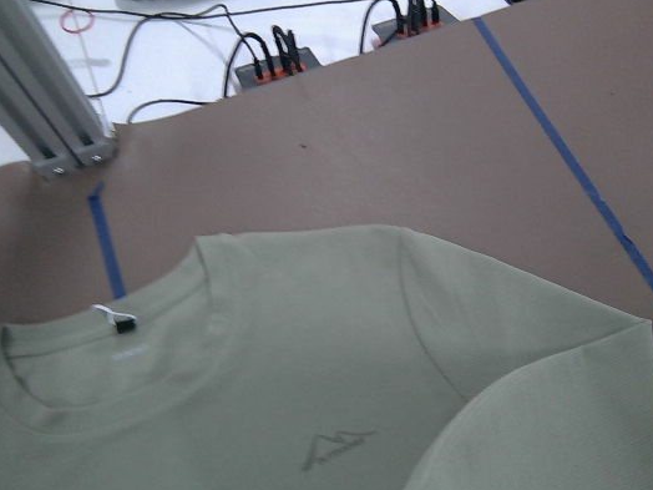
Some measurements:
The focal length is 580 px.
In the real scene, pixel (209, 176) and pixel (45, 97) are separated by 138mm, point to point.
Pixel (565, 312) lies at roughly 444mm from the camera.
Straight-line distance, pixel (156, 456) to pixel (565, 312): 323mm.
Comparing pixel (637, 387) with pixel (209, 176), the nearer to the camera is pixel (637, 387).
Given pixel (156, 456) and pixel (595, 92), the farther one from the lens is pixel (595, 92).
